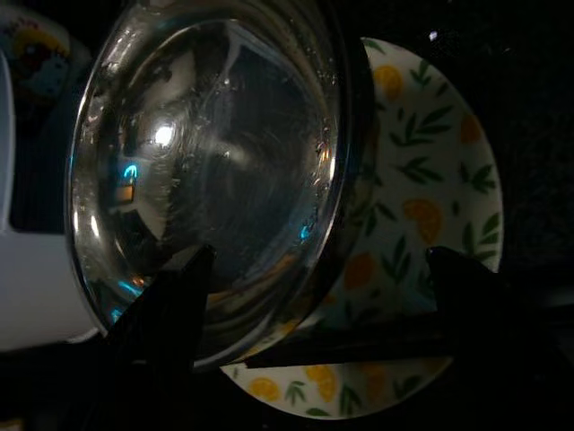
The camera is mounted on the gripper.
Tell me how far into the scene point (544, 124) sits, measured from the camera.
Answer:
Point (544, 124) has a depth from the camera of 14.0 centimetres.
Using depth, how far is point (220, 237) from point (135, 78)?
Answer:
The 3D distance between point (220, 237) and point (135, 78) comes to 9.4 centimetres.
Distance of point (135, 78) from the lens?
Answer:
The estimated depth of point (135, 78) from the camera is 18.4 centimetres.
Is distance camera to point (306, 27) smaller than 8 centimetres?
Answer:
Nope.
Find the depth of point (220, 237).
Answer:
Point (220, 237) sits 15.7 centimetres from the camera.
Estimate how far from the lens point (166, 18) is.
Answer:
In camera coordinates, point (166, 18) has a depth of 16.7 centimetres.
